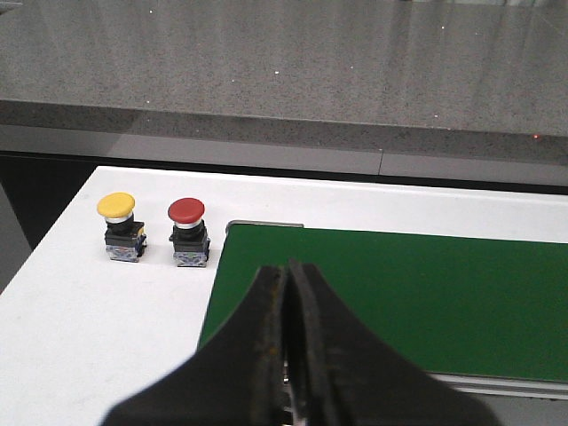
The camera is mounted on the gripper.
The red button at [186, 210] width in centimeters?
3.8 cm
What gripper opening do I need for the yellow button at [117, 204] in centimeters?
3.6 cm
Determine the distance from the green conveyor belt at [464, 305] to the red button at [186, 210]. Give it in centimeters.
28.1 cm
